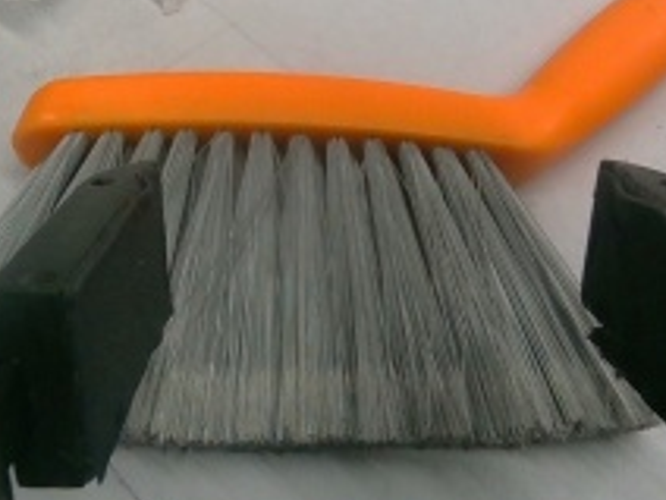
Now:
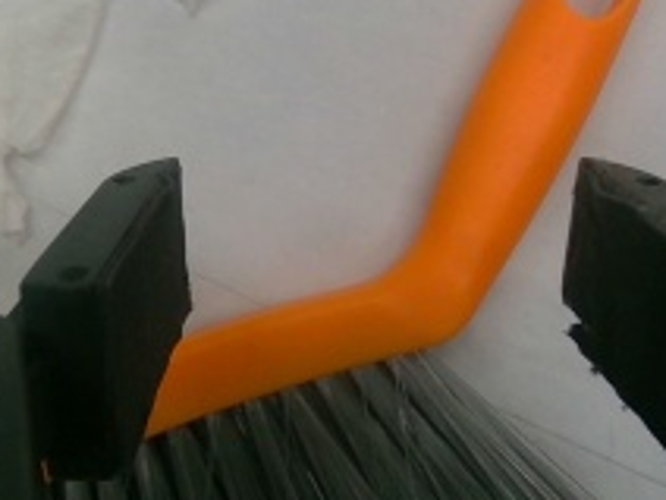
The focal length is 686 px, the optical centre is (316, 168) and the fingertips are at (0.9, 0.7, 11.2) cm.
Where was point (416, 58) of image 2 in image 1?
[533, 12]
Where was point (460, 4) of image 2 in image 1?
out of view
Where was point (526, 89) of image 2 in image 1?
[628, 26]
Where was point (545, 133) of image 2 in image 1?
[642, 59]
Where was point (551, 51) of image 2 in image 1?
[653, 9]
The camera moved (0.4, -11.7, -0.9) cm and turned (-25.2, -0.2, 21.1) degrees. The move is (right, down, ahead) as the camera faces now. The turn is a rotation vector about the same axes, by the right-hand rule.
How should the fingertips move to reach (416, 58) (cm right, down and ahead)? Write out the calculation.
In image 1: (533, 12)
Lens distortion: small
With the camera's turn undone = (533, 12) rotated by (25.2, 0.2, -21.1) degrees = (439, -459)
Parallax in y = -459 - 58 = -517 px
Pixels from centre = -459 - 168 = -627 px
Depth = (focal length × move down - pixels from centre × move ahead) / parallax = (686 × (-11.7) - (-627) × (-0.9)) / (-517) = (-8026.2 - 564.3) / (-517) = -8590.5 / (-517) = 16.6 cm
Right of the camera = (x - centre x) × depth / focal length = (416 - 316) × 16.6 / 686 = 2.4 cm
Down from the camera = (y - centre y) × depth / focal length = (58 - 168) × 16.6 / 686 = -2.7 cm
From the fingertips = (right, down, depth) - fingertips = (2.4, -2.7, 16.6) - (0.9, 0.7, 11.2) = (1.5, -3.4, 5.4) cm
Would closing now pinch that exact spot? no
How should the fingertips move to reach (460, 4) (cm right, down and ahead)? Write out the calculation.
In image 1: out of view, so can't triangulate
Depth ≈ 16.7 cm
Right of the camera = (x - centre x) × depth / focal length = (460 - 316) × 16.7 / 686 = 3.5 cm
Down from the camera = (y - centre y) × depth / focal length = (4 - 168) × 16.7 / 686 = -4.0 cm
From the fingertips = (right, down, depth) - fingertips = (3.5, -4.0, 16.7) - (0.9, 0.7, 11.2) = (2.6, -4.7, 5.5) cm
Would closing now pinch that exact spot? no
